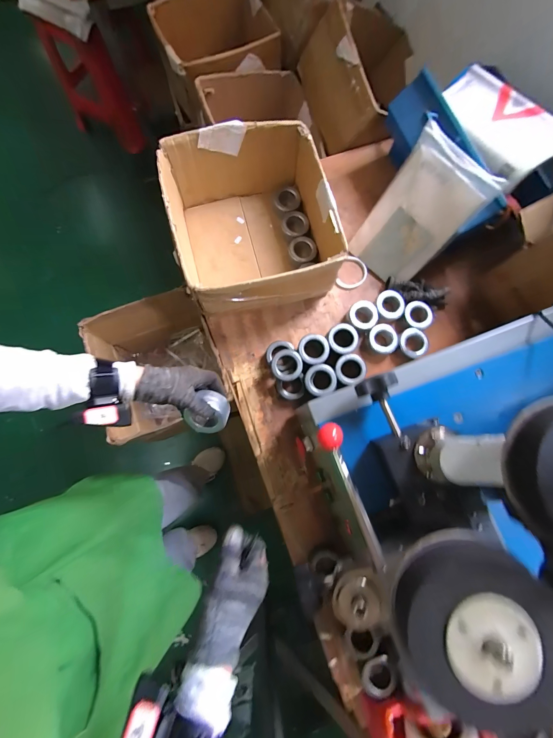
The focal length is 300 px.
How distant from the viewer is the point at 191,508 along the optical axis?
1177 millimetres

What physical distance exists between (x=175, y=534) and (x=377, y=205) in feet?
4.040

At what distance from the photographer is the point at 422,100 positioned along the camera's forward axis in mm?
634

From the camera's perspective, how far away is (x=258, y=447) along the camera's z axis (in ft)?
2.182

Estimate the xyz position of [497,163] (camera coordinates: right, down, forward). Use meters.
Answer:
(0.439, -0.406, 0.585)

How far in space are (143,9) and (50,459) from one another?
1516mm

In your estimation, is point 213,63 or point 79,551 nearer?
point 79,551

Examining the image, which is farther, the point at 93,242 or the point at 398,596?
the point at 93,242

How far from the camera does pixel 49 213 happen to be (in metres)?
1.621

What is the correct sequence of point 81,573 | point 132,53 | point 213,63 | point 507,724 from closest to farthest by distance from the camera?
1. point 507,724
2. point 81,573
3. point 213,63
4. point 132,53

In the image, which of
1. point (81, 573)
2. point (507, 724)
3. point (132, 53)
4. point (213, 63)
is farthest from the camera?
point (132, 53)

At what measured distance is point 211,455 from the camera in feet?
4.021

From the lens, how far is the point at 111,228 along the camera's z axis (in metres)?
1.729

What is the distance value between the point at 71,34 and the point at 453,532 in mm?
1813

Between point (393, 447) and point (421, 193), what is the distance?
1.810ft

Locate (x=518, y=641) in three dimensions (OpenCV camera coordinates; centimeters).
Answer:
(19.4, 21.8, 23.7)

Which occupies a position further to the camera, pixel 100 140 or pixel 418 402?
pixel 100 140

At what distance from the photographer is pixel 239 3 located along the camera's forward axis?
893mm

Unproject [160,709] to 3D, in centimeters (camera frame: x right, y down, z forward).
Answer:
(-10.7, 31.4, 27.3)

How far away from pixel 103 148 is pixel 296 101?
3.783ft

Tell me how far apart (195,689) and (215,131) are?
0.837m

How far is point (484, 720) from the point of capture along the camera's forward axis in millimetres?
233

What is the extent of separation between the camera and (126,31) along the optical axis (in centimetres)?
99.7
